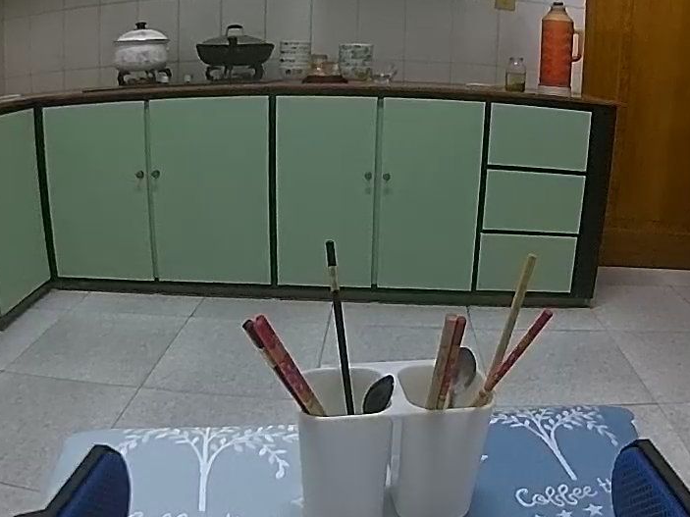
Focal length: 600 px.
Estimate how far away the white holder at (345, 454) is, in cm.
44.5
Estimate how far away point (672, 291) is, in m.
2.41
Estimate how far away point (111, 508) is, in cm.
10.5
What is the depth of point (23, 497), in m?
1.11
